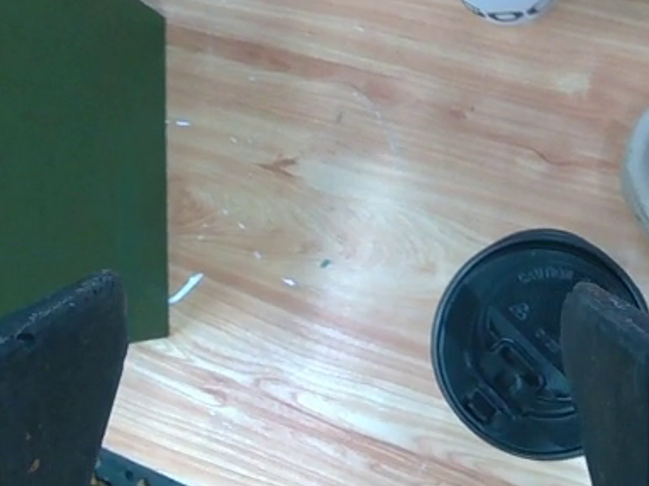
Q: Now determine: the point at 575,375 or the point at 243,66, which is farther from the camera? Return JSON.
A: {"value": "point at 243,66"}
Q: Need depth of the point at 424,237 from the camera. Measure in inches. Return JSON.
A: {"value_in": 16.5}
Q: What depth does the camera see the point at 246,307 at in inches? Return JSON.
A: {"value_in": 17.8}
